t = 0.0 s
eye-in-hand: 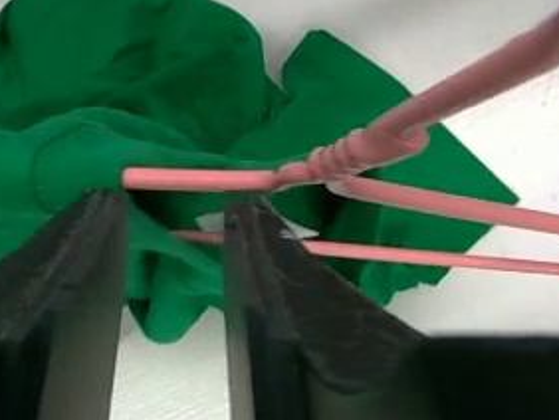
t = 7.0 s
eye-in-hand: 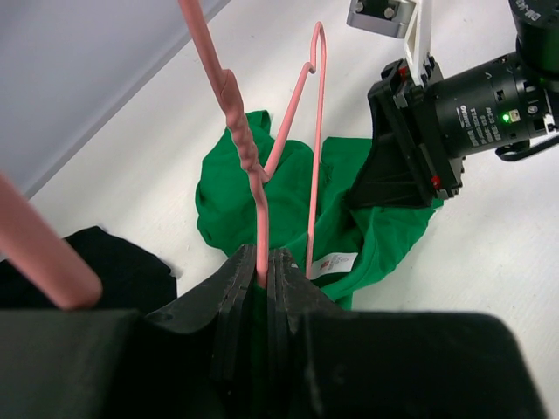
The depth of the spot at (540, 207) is 39.4 centimeters.
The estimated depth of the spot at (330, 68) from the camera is 51.2 centimeters.
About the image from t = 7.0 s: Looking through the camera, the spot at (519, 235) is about 38.9 centimeters away.
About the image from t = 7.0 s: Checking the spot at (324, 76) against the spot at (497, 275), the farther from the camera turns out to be the spot at (324, 76).
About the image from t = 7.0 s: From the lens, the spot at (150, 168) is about 51.9 centimeters away.
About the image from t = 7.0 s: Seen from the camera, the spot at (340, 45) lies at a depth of 52.0 centimeters.
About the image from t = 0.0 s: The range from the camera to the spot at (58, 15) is 44.4 centimeters.
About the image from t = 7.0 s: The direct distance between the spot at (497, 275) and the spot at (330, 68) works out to 36.1 centimeters.
